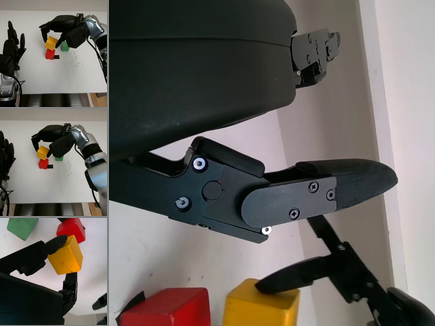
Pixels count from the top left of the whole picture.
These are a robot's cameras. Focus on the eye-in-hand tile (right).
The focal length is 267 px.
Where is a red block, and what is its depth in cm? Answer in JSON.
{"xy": [167, 309], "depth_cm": 17.6}
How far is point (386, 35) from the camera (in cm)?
41.7
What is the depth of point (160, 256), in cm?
22.0
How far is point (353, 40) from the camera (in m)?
0.414
